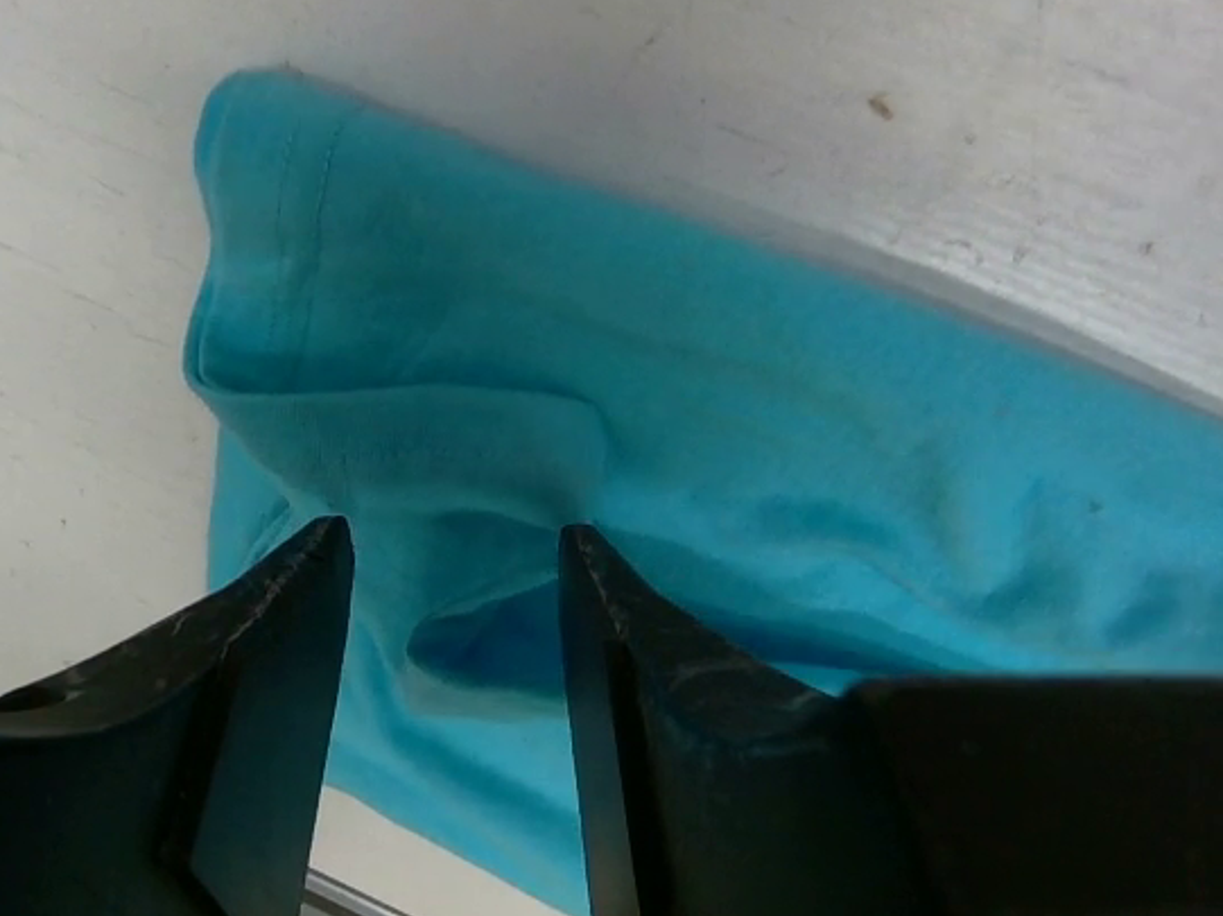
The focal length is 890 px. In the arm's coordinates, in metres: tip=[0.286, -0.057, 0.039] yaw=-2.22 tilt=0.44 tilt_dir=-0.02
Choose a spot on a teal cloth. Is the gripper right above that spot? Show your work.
Teal cloth: at (471, 353)
Spot straight below the gripper: (476, 492)
Error right in the picture ≈ -0.002 m
Error up in the picture ≈ 0.025 m
Picture right, in the arm's axes = (cos(yaw), sin(yaw)) = (cos(-2.22), sin(-2.22)) = (-0.605, -0.797)
Picture up, in the arm's axes = (-sin(yaw), cos(yaw)) = (0.797, -0.605)
Move = error right · picture right + error up · picture up = -0.002 · (-0.605, -0.797) + 0.025 · (0.797, -0.605) = (0.021, -0.014) m
New position = tip + move = (0.286, -0.057) + (0.021, -0.014) = (0.307, -0.071) m
Distance to move = √(0.021² + (-0.014)²) = 0.025 m
Lined up (within 0.02 m)? 0.025 ≥ 0.02, so no
